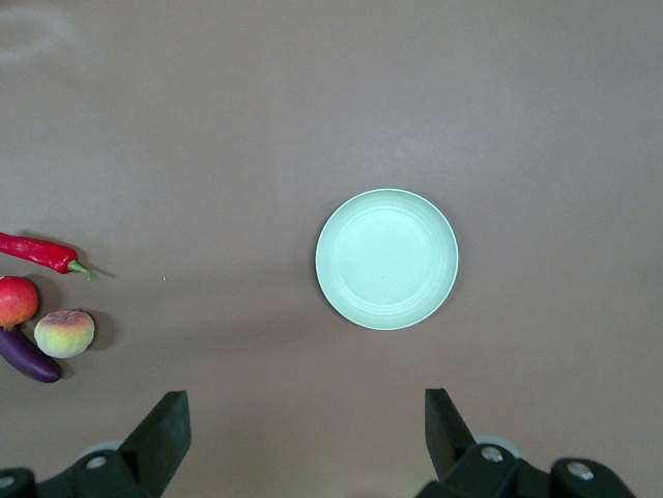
Depth reading at point (548, 329)? Report lengths in cm. Digits only.

65.6

Is point (281, 454) nearer than 95 cm to the camera or not? Write 1 for yes and 0 for no.

1

Let me check the distance from point (421, 272) to point (536, 128). Report lengths in cm. Digits only.

28.7

From this vantage point, how far off is point (564, 437)? Report lengths in cm. Digits only.

67.7

How far is it from point (27, 183) over to point (548, 329)? Report lengths in cm. Digits only.

88.7

Could you tell me how far apart point (281, 454) and point (564, 437) really are? Report lengths in cm. Digits only.

48.5

